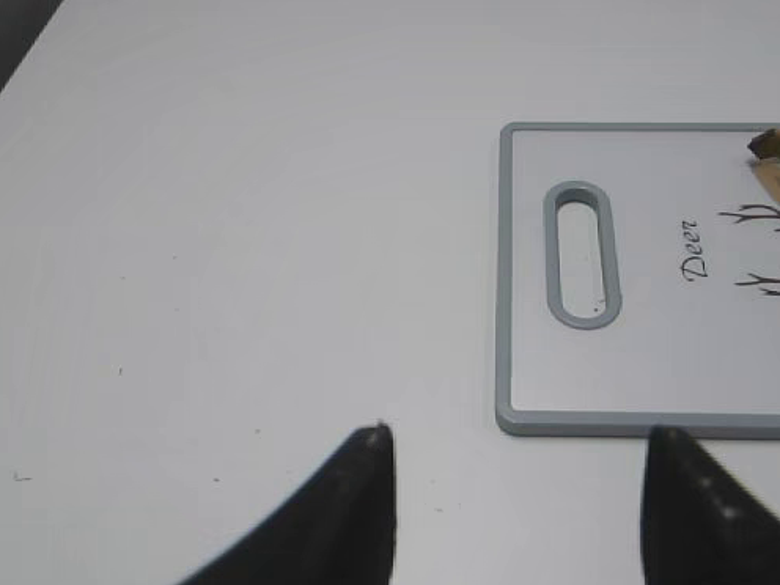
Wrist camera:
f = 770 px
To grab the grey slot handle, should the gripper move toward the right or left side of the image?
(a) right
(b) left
a
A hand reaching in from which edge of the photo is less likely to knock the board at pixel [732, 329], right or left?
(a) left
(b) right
a
